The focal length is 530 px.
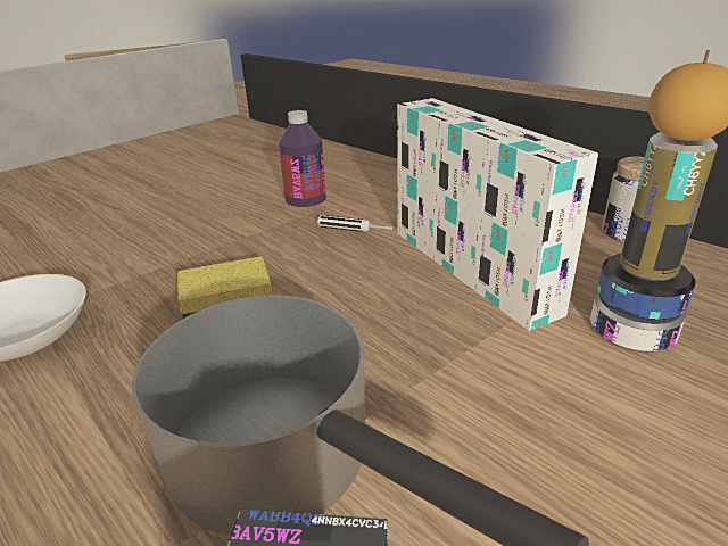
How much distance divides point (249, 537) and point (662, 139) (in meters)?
0.458

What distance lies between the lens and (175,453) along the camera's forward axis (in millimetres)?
344

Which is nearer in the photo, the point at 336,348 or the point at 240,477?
the point at 240,477

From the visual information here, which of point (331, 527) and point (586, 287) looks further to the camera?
point (586, 287)

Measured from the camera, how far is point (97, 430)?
1.542ft

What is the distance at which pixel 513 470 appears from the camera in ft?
1.375

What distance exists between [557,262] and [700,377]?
6.55 inches

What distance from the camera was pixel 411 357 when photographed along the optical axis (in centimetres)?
53.9

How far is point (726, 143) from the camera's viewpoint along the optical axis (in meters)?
0.712

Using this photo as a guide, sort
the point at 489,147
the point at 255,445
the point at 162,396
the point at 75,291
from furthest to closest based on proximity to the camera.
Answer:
1. the point at 75,291
2. the point at 489,147
3. the point at 162,396
4. the point at 255,445

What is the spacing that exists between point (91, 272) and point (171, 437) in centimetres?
46.0

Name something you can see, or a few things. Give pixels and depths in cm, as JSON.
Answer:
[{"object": "bottle", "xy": [302, 163], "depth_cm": 83.7}, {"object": "can", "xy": [666, 206], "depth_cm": 47.6}, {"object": "box", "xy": [494, 206], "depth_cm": 56.6}, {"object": "screwdriver", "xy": [347, 223], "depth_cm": 78.4}]

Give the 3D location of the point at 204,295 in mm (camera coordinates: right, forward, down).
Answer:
(-181, 604, 25)

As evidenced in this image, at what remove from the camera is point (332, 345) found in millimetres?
469

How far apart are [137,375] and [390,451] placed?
0.198m

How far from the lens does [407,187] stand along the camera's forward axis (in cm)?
71.6

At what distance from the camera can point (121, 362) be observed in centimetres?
54.9

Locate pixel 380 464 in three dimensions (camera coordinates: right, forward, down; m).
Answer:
(0.010, 0.308, 0.111)
